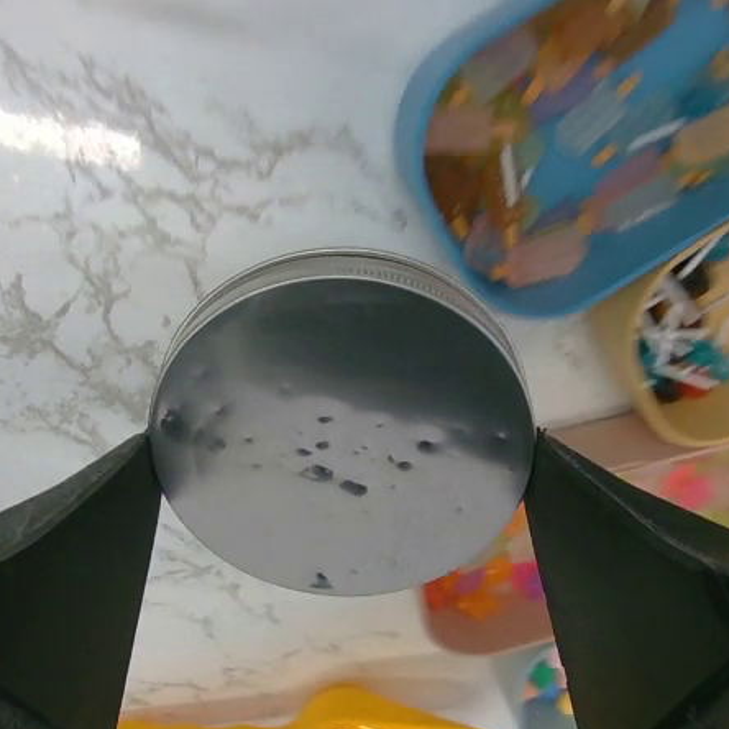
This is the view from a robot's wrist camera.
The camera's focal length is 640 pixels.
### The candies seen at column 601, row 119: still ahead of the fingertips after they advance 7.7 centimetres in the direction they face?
yes

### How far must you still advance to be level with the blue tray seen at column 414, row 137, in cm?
Looks like 10 centimetres.

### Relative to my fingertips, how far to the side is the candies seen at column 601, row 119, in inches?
Close to 4 inches to the right.

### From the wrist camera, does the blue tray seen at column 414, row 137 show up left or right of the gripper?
Right.

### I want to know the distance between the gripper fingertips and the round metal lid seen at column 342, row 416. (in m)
0.02 metres in a straight line.

